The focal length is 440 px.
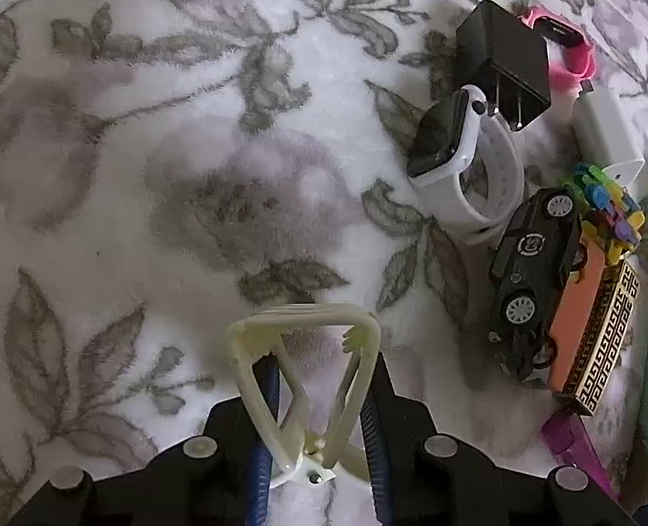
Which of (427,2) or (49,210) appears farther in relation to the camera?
(427,2)

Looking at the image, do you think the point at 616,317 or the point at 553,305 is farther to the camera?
the point at 616,317

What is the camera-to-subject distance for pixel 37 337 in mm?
119

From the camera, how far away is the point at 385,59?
0.177 meters

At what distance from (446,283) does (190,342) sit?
0.098 metres

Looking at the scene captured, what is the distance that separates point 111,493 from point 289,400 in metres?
0.075

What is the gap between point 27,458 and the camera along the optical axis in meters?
0.110

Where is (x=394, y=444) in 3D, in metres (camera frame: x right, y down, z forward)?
(0.014, 0.037, 0.083)

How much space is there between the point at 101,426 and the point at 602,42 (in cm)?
37.1

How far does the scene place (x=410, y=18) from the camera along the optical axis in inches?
7.37

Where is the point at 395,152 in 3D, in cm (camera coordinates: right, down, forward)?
(2.9, -4.4, 16.9)

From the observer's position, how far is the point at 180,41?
5.91 inches

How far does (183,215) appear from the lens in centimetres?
14.1

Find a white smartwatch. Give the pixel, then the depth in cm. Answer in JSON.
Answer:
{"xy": [447, 143], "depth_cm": 14.7}

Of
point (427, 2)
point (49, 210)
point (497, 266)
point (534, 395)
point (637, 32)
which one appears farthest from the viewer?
point (637, 32)

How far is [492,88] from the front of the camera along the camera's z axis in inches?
6.37

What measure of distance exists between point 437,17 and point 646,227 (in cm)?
17.9

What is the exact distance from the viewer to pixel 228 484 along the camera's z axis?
7.4cm
